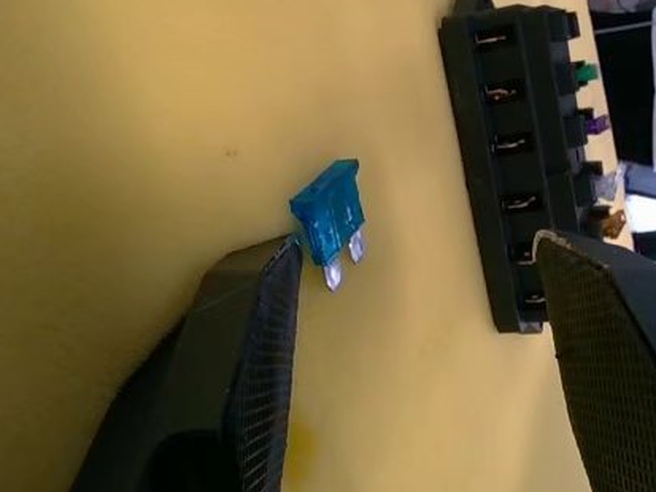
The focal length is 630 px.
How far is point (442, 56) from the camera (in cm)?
17.7
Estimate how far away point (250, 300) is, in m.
0.071
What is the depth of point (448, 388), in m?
0.145
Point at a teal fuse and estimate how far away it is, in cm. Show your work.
Position in the image: (329, 215)
Opposite edges: (322, 172), (336, 289)
Apparent span = sqrt((336 - 322)^2 + (289 - 172)^2) = 118 px
Physical span ≈ 2.0 cm
Depth = focal length * physical span / apparent span = 630 * 2.0 / 118 = 10.7 cm
